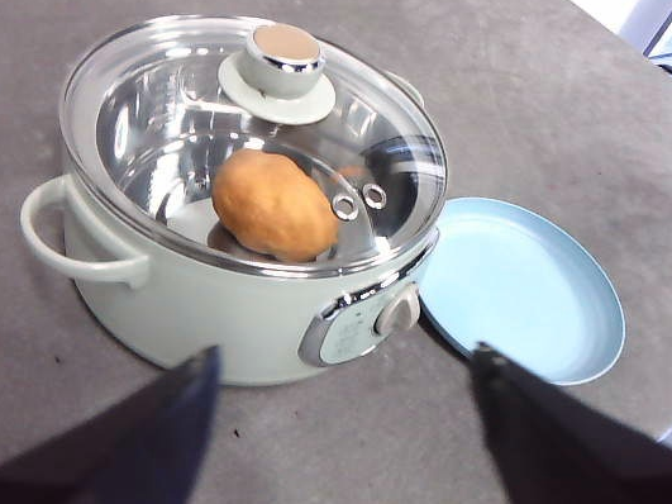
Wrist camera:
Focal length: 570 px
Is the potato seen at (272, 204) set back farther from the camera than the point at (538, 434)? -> yes
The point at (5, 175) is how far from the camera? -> 46.2 centimetres
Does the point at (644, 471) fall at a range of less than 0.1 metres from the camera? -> yes
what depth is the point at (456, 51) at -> 79.7 centimetres
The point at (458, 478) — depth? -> 39.2 centimetres
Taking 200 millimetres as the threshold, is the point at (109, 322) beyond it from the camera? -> yes
